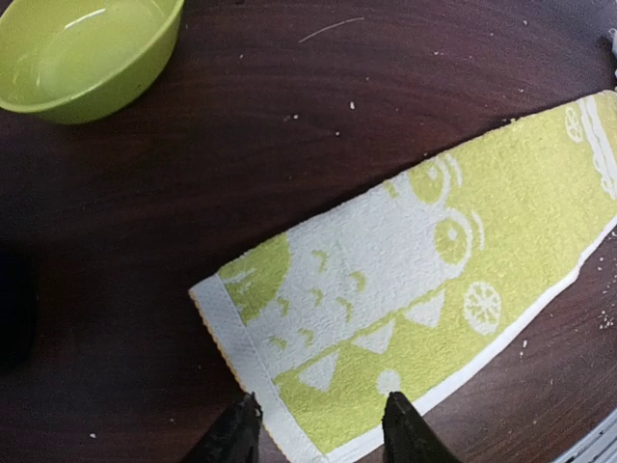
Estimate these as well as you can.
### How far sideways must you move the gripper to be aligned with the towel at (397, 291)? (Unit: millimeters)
The sideways correction needed to align the end effector with the towel at (397, 291) is 40 millimetres to the right.

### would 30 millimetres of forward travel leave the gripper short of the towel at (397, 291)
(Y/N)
Y.

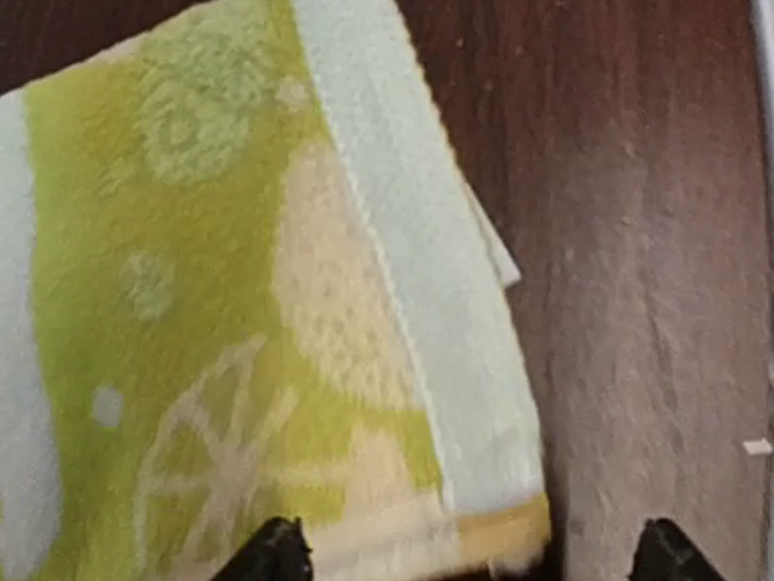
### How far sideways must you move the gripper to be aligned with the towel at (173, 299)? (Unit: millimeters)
The sideways correction needed to align the end effector with the towel at (173, 299) is 57 millimetres to the left.

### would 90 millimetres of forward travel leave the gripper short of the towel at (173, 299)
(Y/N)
N.

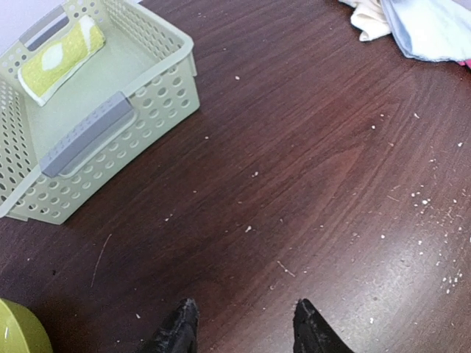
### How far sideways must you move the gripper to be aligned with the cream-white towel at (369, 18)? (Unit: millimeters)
The sideways correction needed to align the end effector with the cream-white towel at (369, 18) is 176 millimetres to the right.

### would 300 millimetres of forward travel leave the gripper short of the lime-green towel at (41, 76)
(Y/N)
N.

